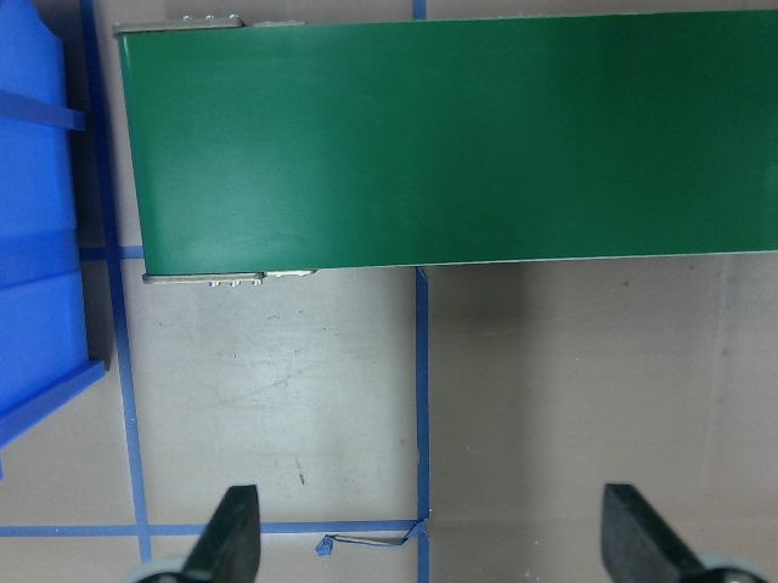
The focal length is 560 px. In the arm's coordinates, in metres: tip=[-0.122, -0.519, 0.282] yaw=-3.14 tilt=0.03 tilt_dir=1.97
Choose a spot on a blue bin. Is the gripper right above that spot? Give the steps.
Blue bin: pixel (46, 367)
Going straight down, the gripper lands at: (406, 315)
Error right in the image ≈ -0.252 m
Error up in the image ≈ -0.020 m
Image right, in the arm's axes = (cos(yaw), sin(yaw)) = (cos(-3.14), sin(-3.14)) = (-1.000, -0.002)
Image up, in the arm's axes = (-sin(yaw), cos(yaw)) = (0.002, -1.000)
Move = error right × image right + error up × image up = -0.252 × (-1.000, -0.002) + (-0.020) × (0.002, -1.000) = (0.252, 0.021) m
Target = tip + move = (-0.122, -0.519) + (0.252, 0.021) = (0.130, -0.498) m
Length of the move = √(0.252² + 0.021²) = 0.253 m
Lined up (within 0.02 m)? 0.253 ≥ 0.02, so no
